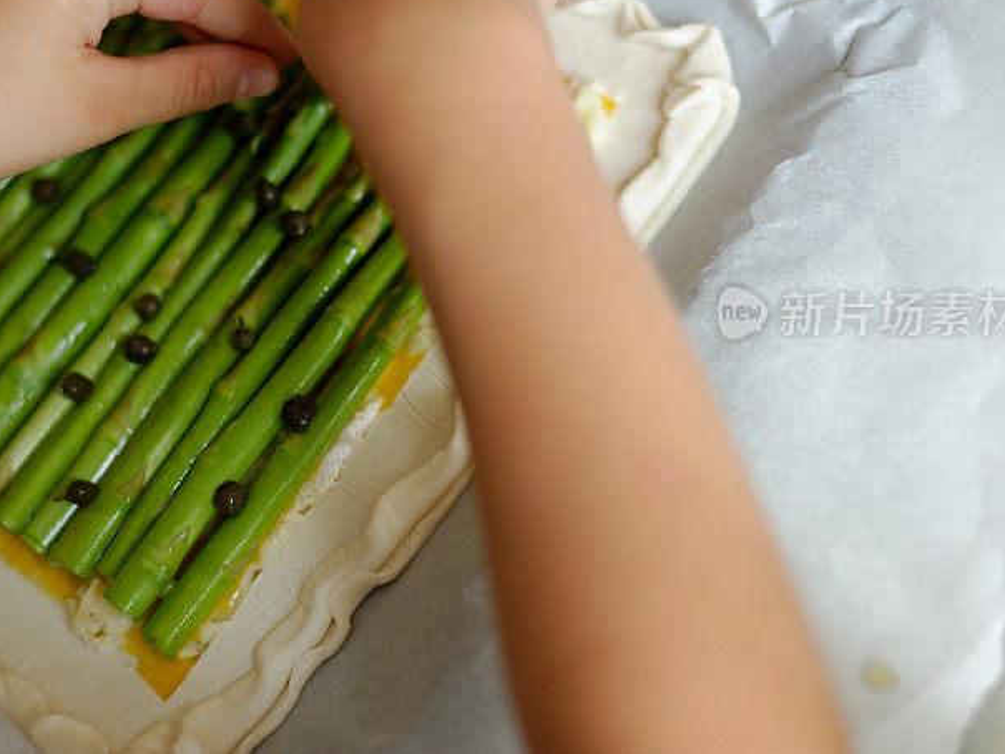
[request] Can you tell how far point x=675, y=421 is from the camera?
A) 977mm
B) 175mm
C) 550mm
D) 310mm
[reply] D) 310mm
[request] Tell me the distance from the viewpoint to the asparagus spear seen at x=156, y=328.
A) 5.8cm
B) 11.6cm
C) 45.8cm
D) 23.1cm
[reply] C) 45.8cm
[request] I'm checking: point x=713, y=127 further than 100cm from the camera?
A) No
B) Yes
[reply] A) No
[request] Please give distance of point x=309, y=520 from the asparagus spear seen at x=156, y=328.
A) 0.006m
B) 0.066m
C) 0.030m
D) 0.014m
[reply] B) 0.066m
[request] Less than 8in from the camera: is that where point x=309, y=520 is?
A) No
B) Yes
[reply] A) No
